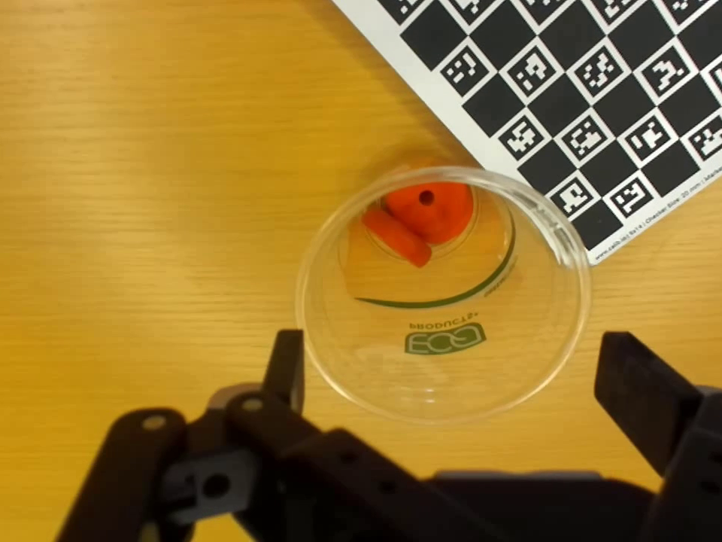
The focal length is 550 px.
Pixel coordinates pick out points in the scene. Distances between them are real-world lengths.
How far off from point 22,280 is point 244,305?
12.7 cm

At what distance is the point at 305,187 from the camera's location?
0.913 ft

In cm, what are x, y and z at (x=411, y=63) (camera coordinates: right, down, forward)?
(2.1, -8.8, 23.5)

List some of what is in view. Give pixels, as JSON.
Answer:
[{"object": "clear cup", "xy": [504, 319]}]

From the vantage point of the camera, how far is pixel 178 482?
0.105m

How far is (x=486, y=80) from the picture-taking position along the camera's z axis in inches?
9.40

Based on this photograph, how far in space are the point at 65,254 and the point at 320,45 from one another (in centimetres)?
17.9

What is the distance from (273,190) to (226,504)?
0.189m

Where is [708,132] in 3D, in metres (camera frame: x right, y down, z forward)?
(0.155, -0.062, 0.251)

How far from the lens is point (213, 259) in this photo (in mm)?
299

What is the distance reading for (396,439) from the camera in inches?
13.78

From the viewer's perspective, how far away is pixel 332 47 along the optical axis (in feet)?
0.815

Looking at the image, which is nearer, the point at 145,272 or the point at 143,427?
the point at 143,427

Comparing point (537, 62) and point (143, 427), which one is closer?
point (143, 427)

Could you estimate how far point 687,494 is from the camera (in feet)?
0.273

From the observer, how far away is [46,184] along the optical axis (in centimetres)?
28.3

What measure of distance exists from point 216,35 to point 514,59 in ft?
0.430

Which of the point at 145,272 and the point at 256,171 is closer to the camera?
the point at 256,171
